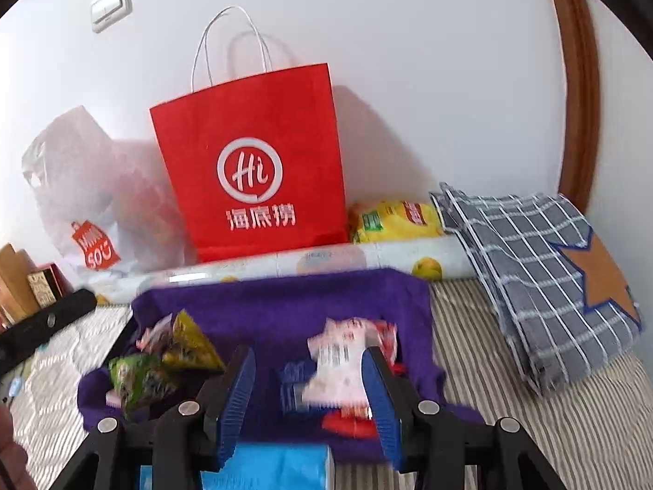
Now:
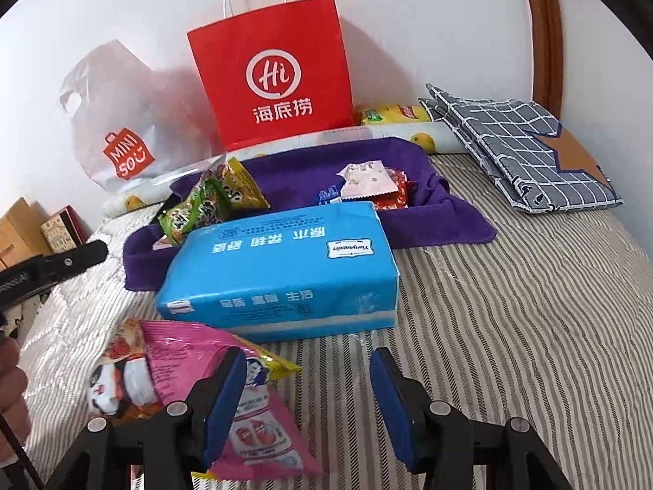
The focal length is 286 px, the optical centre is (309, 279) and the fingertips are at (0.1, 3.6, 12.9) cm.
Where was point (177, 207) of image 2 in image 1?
[126, 361]
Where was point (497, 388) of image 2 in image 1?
out of view
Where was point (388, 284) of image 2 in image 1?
out of view
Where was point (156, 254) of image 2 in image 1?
[108, 410]
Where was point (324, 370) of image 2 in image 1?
out of view
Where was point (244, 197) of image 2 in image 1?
[197, 357]
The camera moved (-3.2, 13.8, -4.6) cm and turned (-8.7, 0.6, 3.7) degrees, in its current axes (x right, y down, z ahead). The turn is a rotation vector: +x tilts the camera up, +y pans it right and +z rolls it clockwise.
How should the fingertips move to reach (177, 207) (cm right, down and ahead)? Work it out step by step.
Match in image 1: (126, 361)
Lens distortion: too large to triangulate
Depth by eye ≈ 27.7 cm
Right of the camera ≈ -14.2 cm
Down from the camera ≈ -7.8 cm
Offset = (right, down, depth) − fingertips = (-14.2, -7.8, 27.7) − (0.1, 3.6, 12.9) = (-14.3, -11.4, 14.8) cm
Is that point where the fingertips would close? no
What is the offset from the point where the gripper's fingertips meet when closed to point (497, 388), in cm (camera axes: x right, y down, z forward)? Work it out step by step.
Match in image 1: out of view, so can't triangulate
Depth by eye ≈ 14.0 cm
Right of the camera ≈ 11.7 cm
Down from the camera ≈ 6.8 cm
Offset = (right, down, depth) − fingertips = (11.7, 6.8, 14.0) − (0.1, 3.6, 12.9) = (11.6, 3.2, 1.1) cm
Is that point where the fingertips would close? no
